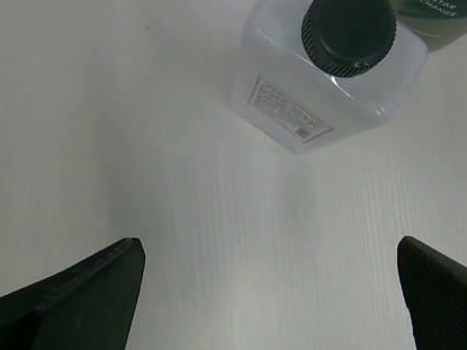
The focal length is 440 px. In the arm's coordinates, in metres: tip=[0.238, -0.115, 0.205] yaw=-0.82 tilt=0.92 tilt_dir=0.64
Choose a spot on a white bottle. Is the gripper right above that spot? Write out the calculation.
White bottle: at (331, 56)
Spot straight below the gripper: (235, 227)
Offset right in the picture ≈ 0.026 m
Offset up in the picture ≈ 0.070 m
Picture right, in the arm's axes = (cos(yaw), sin(yaw)) = (cos(-0.82), sin(-0.82)) = (0.682, -0.731)
Picture up, in the arm's axes = (-sin(yaw), cos(yaw)) = (0.731, 0.682)
Move = offset right × picture right + offset up × picture up = 0.026 × (0.682, -0.731) + 0.070 × (0.731, 0.682) = (0.069, 0.029) m
Target = tip + move = (0.238, -0.115) + (0.069, 0.029) = (0.307, -0.086) m
Length of the move = √(0.069² + 0.029²) = 0.075 m
Lined up (within 0.02 m)? 0.075 ≥ 0.02, so no
